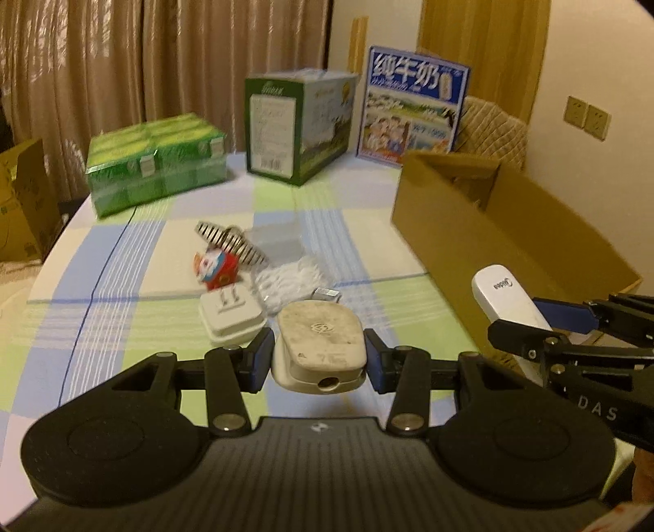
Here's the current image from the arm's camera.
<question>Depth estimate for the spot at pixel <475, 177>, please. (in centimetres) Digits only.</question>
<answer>45.7</answer>
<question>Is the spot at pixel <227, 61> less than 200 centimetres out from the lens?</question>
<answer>Yes.</answer>
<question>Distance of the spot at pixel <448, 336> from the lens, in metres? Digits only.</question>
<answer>0.315</answer>
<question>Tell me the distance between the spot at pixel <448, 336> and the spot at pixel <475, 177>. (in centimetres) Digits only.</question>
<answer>29.3</answer>
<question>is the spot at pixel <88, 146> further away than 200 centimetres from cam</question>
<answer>No.</answer>
